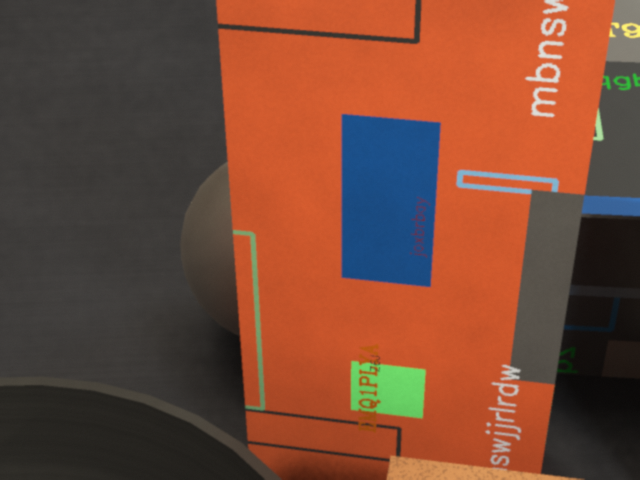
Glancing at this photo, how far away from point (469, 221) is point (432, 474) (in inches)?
2.39

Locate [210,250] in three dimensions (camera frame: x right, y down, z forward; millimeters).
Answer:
(-35, 3, 386)

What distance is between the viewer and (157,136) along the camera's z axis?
1.719 feet

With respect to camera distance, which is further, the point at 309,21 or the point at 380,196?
the point at 380,196

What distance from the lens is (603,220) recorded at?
367 mm

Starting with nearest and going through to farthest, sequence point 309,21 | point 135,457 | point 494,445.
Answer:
1. point 309,21
2. point 135,457
3. point 494,445

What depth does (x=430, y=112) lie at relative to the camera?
27.5 centimetres

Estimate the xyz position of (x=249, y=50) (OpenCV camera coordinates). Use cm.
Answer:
(-1.6, -4.3, 27.3)

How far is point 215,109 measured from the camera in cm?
54.0

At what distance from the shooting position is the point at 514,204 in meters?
0.29

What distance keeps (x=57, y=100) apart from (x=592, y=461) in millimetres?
295

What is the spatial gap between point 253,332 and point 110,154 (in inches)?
8.18

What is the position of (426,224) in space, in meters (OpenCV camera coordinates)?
(0.026, -0.004, 0.295)

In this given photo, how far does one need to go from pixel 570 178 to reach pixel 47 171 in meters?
0.28

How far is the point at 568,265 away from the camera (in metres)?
0.29

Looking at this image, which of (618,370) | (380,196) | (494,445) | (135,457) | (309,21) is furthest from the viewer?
(618,370)

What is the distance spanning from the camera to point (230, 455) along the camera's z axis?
0.981ft

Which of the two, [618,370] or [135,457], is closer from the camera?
[135,457]

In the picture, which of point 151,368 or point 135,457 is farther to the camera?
point 151,368

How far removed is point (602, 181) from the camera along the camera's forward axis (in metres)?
0.38

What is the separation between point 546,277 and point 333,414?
7.9cm

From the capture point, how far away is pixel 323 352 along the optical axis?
1.077 ft
